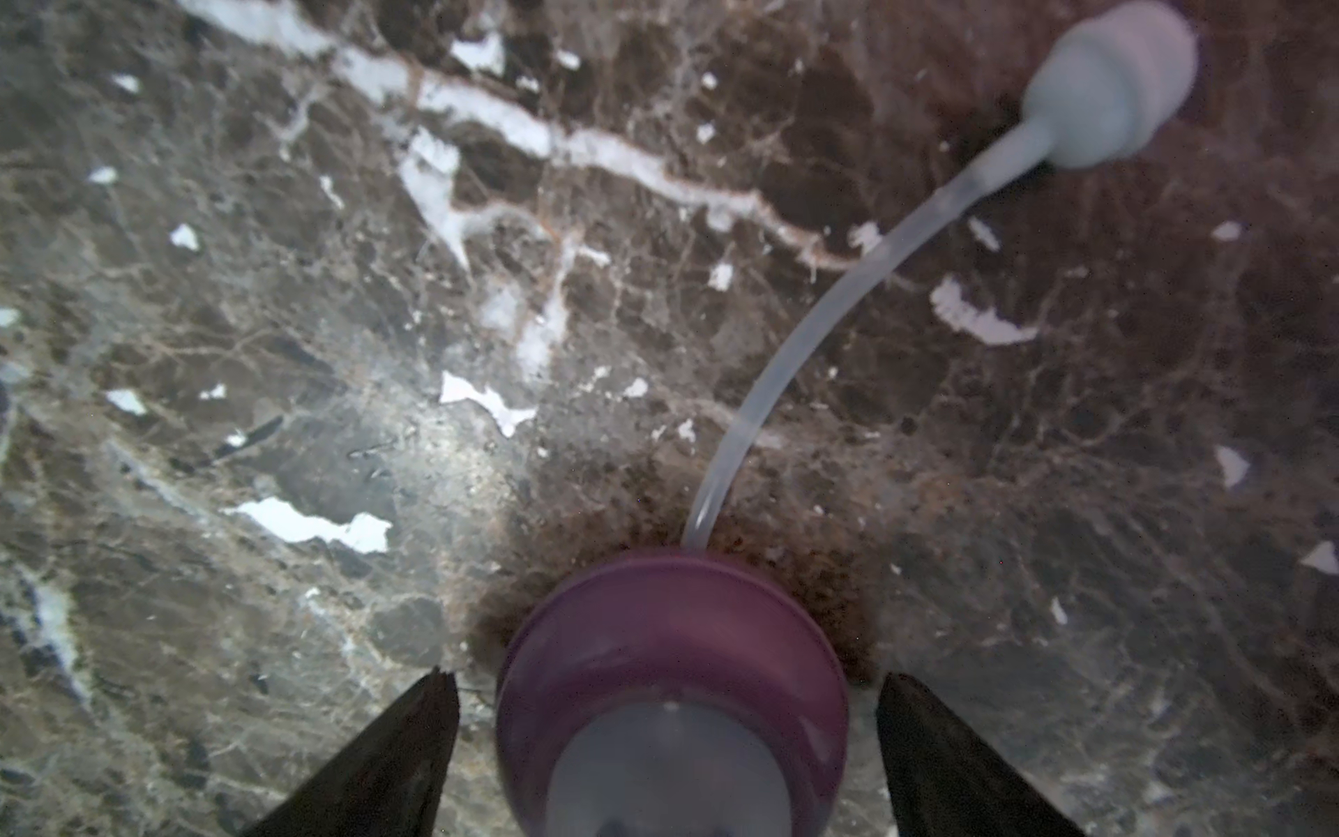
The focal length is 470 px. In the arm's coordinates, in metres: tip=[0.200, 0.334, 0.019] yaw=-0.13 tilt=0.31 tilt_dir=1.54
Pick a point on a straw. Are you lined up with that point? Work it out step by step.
Straw: at (819, 312)
Where the gripper would land: (666, 677)
Offset right in the picture ≈ 0.028 m
Offset up in the picture ≈ 0.071 m
Picture right, in the arm's axes = (cos(yaw), sin(yaw)) = (cos(-0.13), sin(-0.13)) = (0.992, -0.130)
Picture up, in the arm's axes = (-sin(yaw), cos(yaw)) = (0.130, 0.992)
Move = offset right · picture right + offset up · picture up = 0.028 · (0.992, -0.130) + 0.071 · (0.130, 0.992) = (0.037, 0.067) m
Goal = tip + move = (0.200, 0.334) + (0.037, 0.067) = (0.237, 0.401) m
Length of the move = √(0.037² + 0.067²) = 0.077 m
Lined up (within 0.02 m)? 0.077 ≥ 0.02, so no
